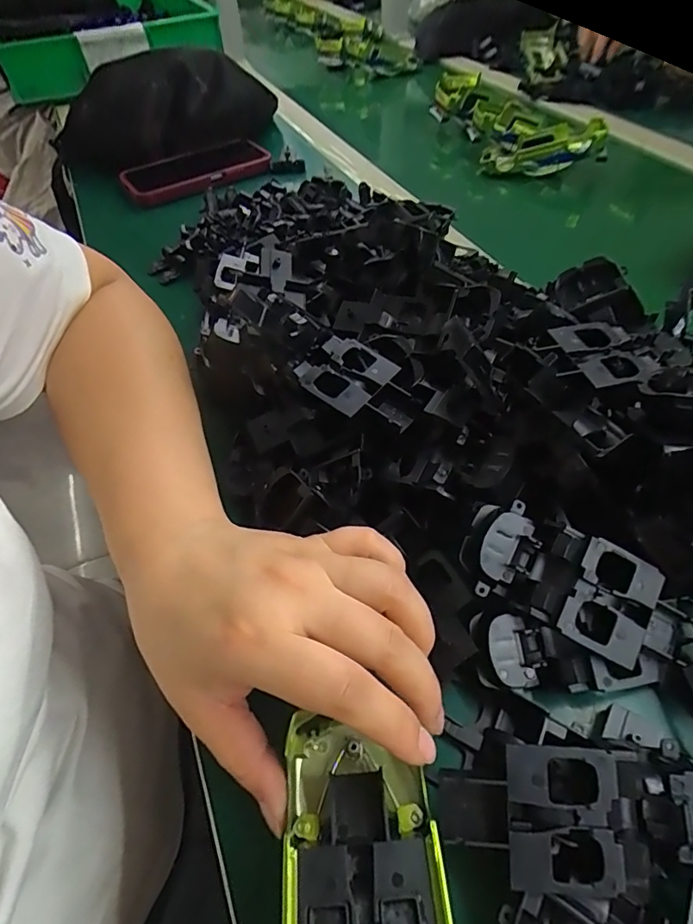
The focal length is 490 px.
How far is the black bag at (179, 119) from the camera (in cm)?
59.0
